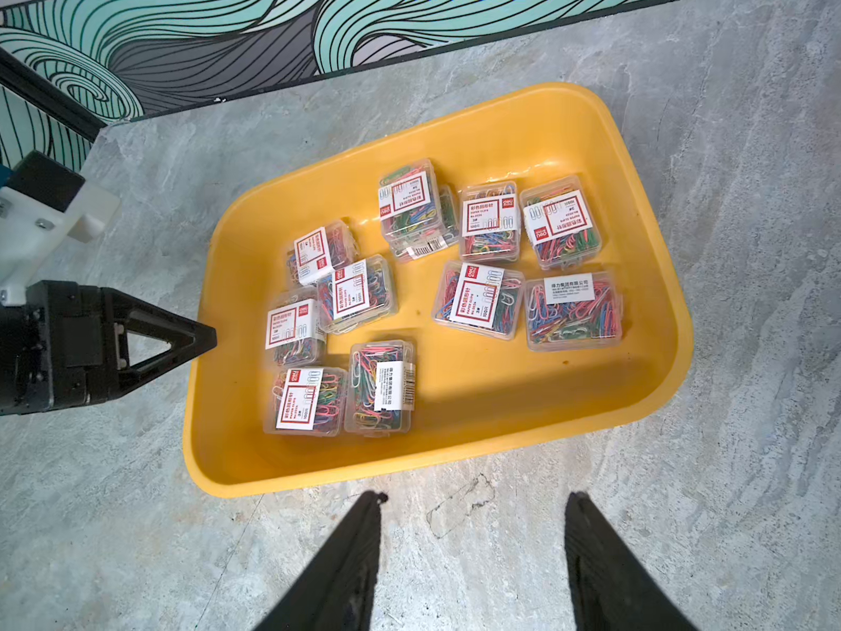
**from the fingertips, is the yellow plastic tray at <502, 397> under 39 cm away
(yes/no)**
Yes

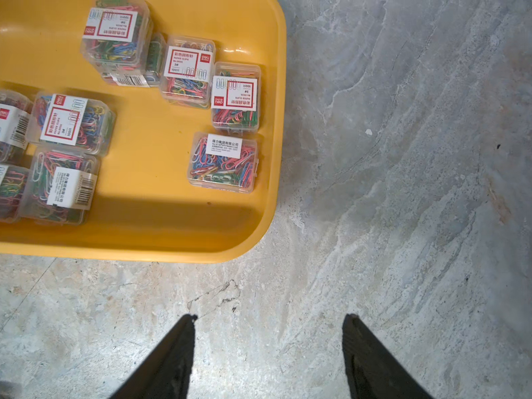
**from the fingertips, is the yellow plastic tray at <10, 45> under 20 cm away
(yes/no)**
No

